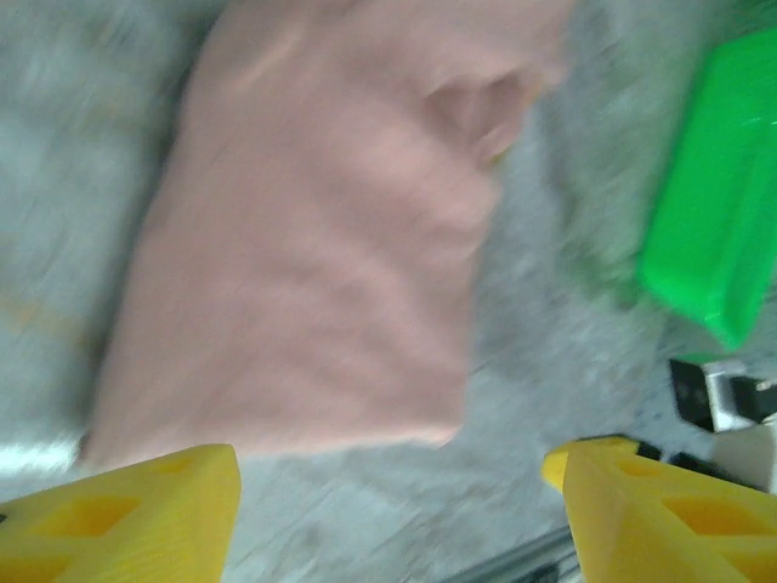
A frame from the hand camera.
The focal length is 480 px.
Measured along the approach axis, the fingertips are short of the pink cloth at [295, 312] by 11.8 centimetres.
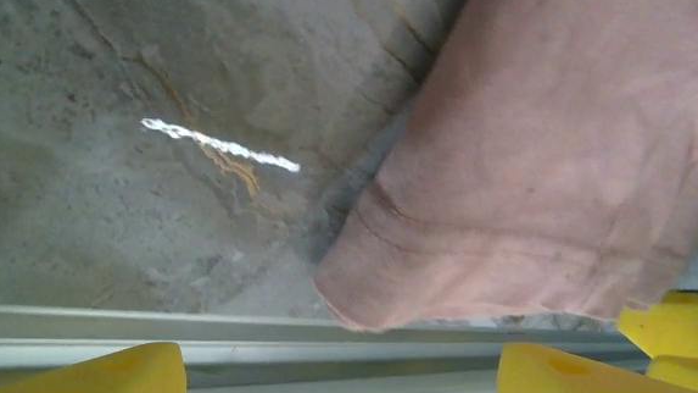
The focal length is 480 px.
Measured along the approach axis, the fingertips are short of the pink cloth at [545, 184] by 4.3 centimetres.
